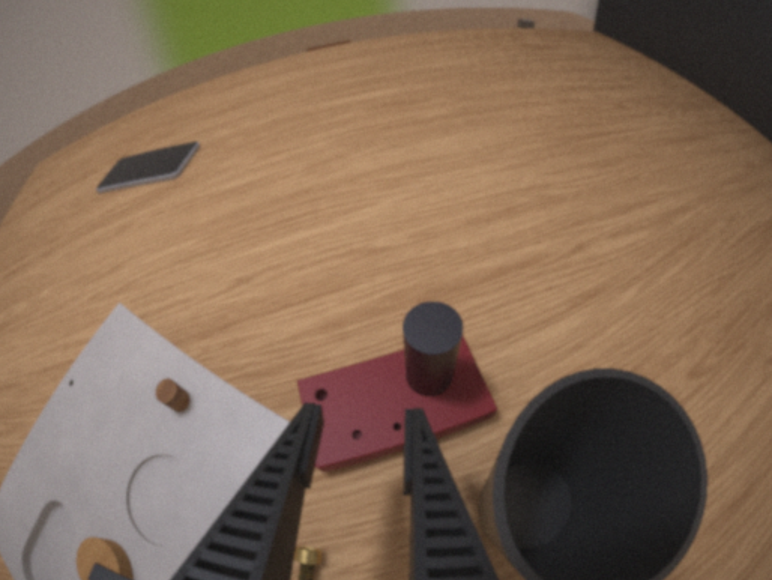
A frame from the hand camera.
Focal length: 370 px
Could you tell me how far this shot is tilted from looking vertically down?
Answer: ~36 deg
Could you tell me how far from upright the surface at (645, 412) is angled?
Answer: ~7 deg
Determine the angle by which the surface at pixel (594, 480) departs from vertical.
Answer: ~7 deg
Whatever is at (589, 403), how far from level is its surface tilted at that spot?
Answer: ~83 deg
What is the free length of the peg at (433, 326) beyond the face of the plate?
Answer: ~5 cm
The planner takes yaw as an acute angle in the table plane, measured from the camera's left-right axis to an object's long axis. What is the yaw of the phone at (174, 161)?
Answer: ~3 deg
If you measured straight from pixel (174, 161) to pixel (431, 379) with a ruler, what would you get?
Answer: ~37 cm
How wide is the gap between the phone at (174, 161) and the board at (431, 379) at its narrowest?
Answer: ~29 cm
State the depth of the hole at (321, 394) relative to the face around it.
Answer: ~1 cm
